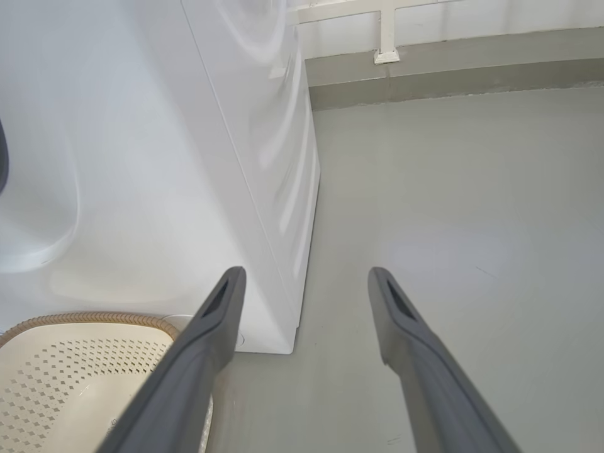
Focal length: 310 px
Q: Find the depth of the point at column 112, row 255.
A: ~26.5 cm
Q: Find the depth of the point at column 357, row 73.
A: ~84.2 cm
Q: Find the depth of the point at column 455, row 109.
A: ~76.9 cm
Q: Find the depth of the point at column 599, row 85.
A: ~73.2 cm
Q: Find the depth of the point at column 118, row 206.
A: ~21.6 cm
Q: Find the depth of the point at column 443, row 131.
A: ~71.2 cm
